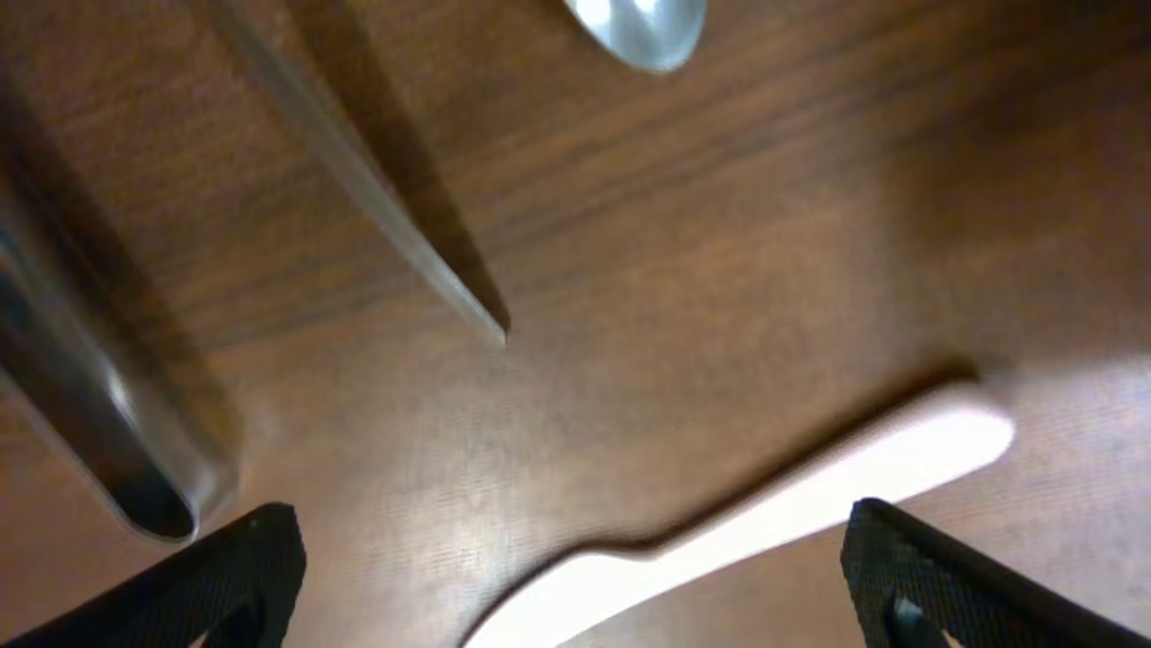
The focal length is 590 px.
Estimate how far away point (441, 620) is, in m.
0.18
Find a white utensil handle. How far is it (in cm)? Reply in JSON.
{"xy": [948, 432], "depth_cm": 13.2}
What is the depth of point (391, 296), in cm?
14.0
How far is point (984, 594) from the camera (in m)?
0.06
